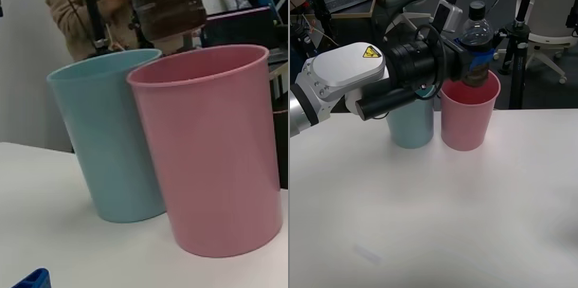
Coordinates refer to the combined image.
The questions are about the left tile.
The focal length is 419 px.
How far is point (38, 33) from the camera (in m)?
1.68
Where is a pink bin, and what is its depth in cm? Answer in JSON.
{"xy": [212, 149], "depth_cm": 42.8}
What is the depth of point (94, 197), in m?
0.60
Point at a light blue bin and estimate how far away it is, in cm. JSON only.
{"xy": [108, 135], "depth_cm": 53.0}
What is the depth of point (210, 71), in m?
0.55
